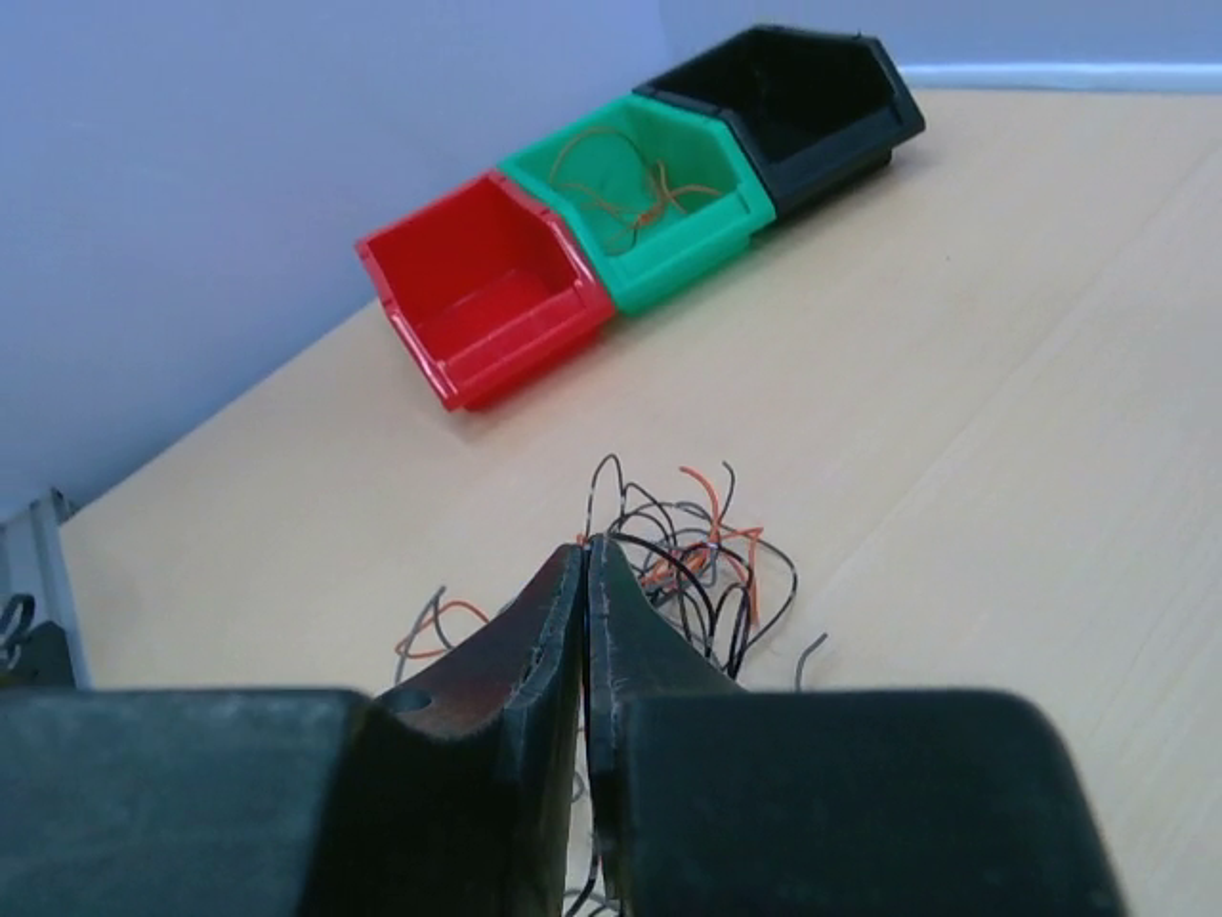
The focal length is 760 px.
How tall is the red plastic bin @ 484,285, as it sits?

Approx. 7.3 cm

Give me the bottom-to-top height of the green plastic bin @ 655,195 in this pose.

Approx. 7.5 cm

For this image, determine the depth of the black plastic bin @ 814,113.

Approx. 57.3 cm

